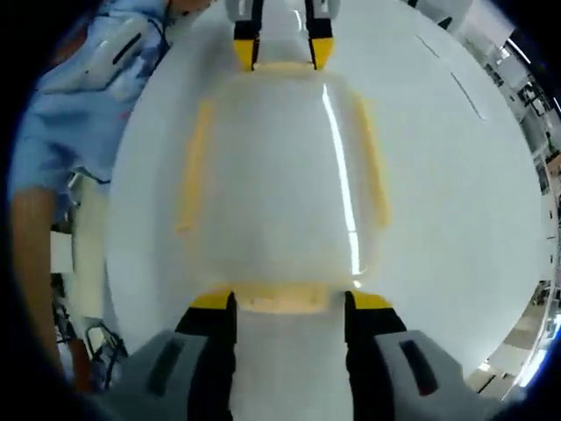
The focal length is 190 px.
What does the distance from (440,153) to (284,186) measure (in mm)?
168

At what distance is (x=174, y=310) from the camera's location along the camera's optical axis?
111 millimetres

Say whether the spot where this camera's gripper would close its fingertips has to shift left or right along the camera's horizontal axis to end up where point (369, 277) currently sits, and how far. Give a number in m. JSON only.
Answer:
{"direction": "right", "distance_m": 0.045}

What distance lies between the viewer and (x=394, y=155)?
0.447 feet

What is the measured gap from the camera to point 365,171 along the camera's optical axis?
0.133 metres

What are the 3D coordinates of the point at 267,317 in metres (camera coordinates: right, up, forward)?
(-0.016, -0.072, 0.113)

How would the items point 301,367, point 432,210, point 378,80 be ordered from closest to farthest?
point 301,367
point 432,210
point 378,80

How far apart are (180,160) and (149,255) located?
0.086 m

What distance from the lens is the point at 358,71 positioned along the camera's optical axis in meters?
0.156

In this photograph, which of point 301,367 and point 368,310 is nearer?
point 368,310

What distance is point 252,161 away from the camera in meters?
0.133

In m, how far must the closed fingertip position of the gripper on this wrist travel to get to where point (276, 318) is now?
0.032

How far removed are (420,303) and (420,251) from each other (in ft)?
0.153

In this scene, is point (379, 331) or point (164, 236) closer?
point (379, 331)

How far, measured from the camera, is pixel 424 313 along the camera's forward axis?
0.369ft

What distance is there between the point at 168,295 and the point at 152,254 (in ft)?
0.119

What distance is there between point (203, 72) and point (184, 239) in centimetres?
19.4

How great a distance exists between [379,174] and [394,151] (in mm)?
31

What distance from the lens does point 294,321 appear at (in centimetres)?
11.3

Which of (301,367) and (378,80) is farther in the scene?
(378,80)

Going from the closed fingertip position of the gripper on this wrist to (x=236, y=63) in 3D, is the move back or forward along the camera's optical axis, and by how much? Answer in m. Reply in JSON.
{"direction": "forward", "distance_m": 0.029}

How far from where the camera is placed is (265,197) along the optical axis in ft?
0.420

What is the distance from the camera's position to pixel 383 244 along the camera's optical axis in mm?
123

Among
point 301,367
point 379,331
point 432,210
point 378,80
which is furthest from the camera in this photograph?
point 378,80

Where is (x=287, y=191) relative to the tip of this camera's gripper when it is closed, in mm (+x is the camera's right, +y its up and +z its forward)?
(-13, 70, 1)

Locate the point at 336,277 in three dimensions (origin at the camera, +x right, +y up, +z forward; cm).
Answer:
(3.1, -4.4, 11.9)

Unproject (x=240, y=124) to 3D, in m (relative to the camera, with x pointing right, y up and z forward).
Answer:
(-0.042, 0.074, 0.139)
